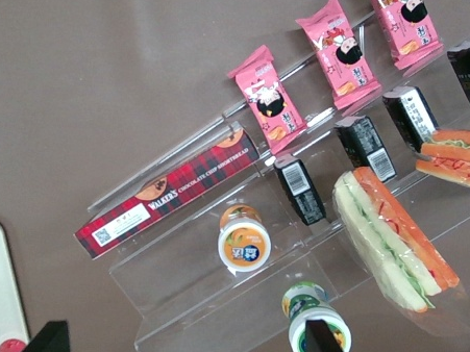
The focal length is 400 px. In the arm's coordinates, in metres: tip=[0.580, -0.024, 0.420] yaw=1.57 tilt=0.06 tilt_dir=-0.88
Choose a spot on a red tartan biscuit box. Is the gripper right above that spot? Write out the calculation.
Red tartan biscuit box: at (217, 164)
Where the gripper would land: (222, 185)
Gap right in the picture ≈ -0.005 m
Gap up in the picture ≈ 0.025 m
Picture right, in the arm's axes = (cos(yaw), sin(yaw)) = (cos(1.57), sin(1.57)) = (0.001, 1.000)
Picture up, in the arm's axes = (-sin(yaw), cos(yaw)) = (-1.000, 0.001)
Move = gap right × picture right + gap up × picture up = -0.005 × (0.001, 1.000) + 0.025 × (-1.000, 0.001) = (-0.025, -0.005) m
New position = tip + move = (0.580, -0.024) + (-0.025, -0.005) = (0.555, -0.029) m
Distance to move = √((-0.025)² + (-0.005)²) = 0.025 m
Lined up (within 0.02 m)? 0.025 ≥ 0.02, so no
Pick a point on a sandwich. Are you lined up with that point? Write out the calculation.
Sandwich: at (412, 273)
Where the gripper would land: (222, 185)
Gap right in the picture ≈ 0.170 m
Gap up in the picture ≈ -0.060 m
Picture right, in the arm's axes = (cos(yaw), sin(yaw)) = (cos(1.57), sin(1.57)) = (0.001, 1.000)
Picture up, in the arm's axes = (-sin(yaw), cos(yaw)) = (-1.000, 0.001)
Move = gap right × picture right + gap up × picture up = 0.170 × (0.001, 1.000) + (-0.060) × (-1.000, 0.001) = (0.060, 0.170) m
New position = tip + move = (0.580, -0.024) + (0.060, 0.170) = (0.640, 0.146) m
Distance to move = √(0.060² + 0.170²) = 0.180 m
Lined up (within 0.02 m)? 0.180 ≥ 0.02, so no
